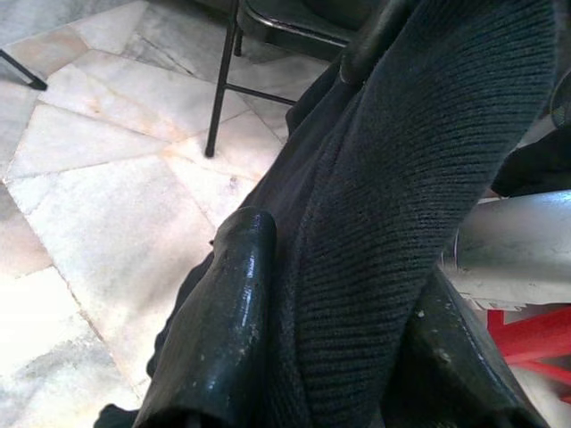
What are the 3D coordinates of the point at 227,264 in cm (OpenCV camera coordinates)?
(-1.1, 0.9, 6.5)

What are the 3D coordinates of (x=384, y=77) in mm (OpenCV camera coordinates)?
(20, -29, 74)

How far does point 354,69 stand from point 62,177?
863mm

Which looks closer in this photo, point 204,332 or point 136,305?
point 204,332

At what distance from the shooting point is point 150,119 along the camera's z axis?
927 mm

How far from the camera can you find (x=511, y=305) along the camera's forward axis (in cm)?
30.0

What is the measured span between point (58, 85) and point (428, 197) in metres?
1.090

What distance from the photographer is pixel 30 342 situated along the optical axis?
2.076 ft

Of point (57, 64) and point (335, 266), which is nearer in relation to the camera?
point (335, 266)

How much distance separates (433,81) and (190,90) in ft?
3.428

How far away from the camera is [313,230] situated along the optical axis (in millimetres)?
69

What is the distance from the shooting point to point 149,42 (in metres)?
1.045

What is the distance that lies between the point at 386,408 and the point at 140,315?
734 millimetres

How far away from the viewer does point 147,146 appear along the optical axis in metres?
0.889

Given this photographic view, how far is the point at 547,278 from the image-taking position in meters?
0.258

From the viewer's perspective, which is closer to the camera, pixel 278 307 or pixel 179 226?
pixel 278 307

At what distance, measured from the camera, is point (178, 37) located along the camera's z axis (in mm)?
1088

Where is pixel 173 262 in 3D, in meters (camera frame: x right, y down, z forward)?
(-0.246, 0.098, 0.778)

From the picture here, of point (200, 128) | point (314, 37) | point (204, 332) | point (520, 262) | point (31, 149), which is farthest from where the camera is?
point (200, 128)

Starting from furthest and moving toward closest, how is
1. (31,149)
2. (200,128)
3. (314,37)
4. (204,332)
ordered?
(200,128)
(31,149)
(314,37)
(204,332)

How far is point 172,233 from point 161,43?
2.038 ft

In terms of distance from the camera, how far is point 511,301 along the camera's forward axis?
294 millimetres

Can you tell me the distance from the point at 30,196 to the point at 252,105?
60.3cm
